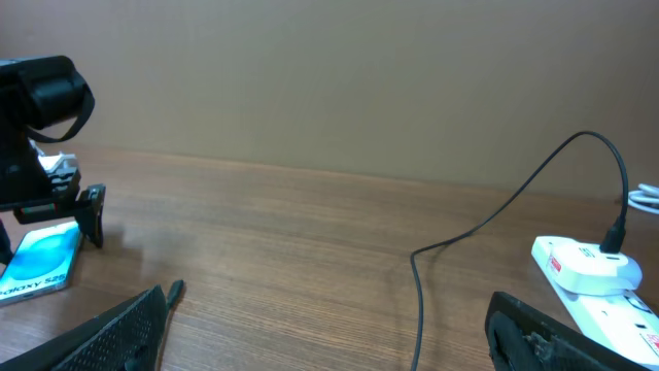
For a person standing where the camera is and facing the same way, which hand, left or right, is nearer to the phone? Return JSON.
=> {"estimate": "left"}
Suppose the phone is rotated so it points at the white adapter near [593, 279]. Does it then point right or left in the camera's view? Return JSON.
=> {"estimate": "right"}
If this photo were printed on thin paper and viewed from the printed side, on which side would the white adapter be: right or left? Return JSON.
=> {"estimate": "right"}
